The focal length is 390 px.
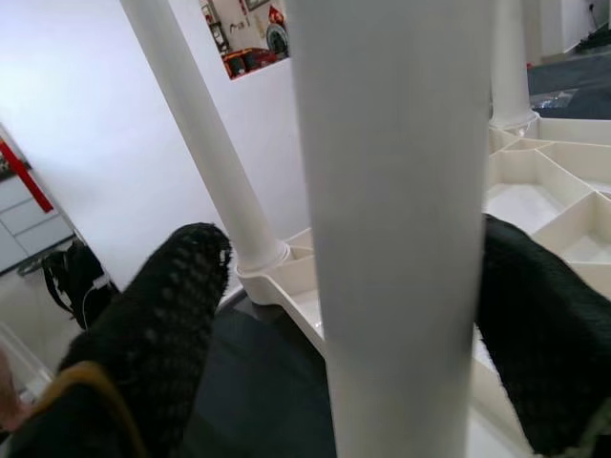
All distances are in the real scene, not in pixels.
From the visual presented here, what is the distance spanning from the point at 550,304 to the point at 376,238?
0.030m

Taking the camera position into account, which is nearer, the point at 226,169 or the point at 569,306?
the point at 569,306

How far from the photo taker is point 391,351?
0.237ft

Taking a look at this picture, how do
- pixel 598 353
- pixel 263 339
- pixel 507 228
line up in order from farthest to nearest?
pixel 263 339 > pixel 507 228 > pixel 598 353

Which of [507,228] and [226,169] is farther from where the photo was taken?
[226,169]

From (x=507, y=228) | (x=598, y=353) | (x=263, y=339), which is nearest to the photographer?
(x=598, y=353)

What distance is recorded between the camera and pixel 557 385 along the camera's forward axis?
0.201ft

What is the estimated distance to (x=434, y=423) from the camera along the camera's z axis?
0.082m

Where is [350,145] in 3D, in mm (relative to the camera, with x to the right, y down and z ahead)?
(8, -14, 66)

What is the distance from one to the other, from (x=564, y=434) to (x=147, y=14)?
34.0cm

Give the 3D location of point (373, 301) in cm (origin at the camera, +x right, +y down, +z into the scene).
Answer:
(1.2, 1.4, 7.0)

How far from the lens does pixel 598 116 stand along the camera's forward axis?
0.467 m

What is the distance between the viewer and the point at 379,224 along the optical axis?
64mm

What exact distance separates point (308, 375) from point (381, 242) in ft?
0.732

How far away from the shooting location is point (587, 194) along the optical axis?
11.34 inches

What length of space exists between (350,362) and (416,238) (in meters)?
0.031

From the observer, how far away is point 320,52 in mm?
63

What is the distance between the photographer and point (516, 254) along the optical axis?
0.234 feet

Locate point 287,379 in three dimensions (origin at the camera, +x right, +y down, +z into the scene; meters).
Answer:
(-0.012, 0.107, 0.266)

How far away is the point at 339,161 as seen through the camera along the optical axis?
0.068 m

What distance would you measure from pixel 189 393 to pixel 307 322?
21.4 cm
